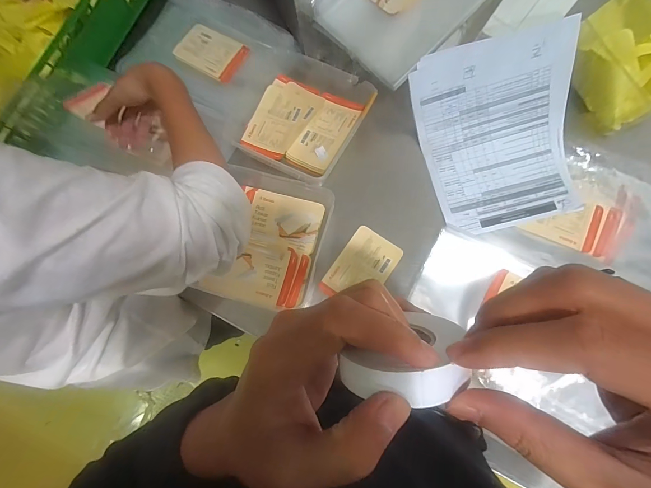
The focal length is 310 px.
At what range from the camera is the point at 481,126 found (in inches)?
20.78

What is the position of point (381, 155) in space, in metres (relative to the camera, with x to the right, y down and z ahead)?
(0.103, -0.161, 0.574)

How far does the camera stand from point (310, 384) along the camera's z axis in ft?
0.575

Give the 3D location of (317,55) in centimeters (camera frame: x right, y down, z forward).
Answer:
(-1.5, -34.1, 56.6)

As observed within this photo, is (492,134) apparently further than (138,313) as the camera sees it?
Yes

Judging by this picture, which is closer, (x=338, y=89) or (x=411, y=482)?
(x=411, y=482)

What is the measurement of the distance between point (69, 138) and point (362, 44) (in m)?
0.546

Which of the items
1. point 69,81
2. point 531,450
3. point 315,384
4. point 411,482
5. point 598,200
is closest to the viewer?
point 531,450

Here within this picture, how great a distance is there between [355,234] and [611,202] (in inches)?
15.96

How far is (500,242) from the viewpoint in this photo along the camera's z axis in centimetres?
50.0

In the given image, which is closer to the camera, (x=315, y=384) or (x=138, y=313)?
(x=315, y=384)

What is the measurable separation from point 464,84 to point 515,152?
0.144 metres

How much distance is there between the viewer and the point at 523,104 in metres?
0.498

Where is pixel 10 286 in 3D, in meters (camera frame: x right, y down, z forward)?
(-0.228, 0.031, 0.227)

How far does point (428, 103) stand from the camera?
1.709 ft

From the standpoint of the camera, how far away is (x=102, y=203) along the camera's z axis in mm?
238

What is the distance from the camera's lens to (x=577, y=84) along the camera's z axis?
1.718 ft

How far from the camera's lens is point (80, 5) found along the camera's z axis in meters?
0.537

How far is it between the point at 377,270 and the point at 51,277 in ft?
1.299

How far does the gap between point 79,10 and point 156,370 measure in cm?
61.7

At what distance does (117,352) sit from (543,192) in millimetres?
679

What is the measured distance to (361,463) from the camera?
121 mm

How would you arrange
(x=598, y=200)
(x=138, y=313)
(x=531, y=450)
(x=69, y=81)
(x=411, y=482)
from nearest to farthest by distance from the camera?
(x=531, y=450) → (x=411, y=482) → (x=138, y=313) → (x=598, y=200) → (x=69, y=81)
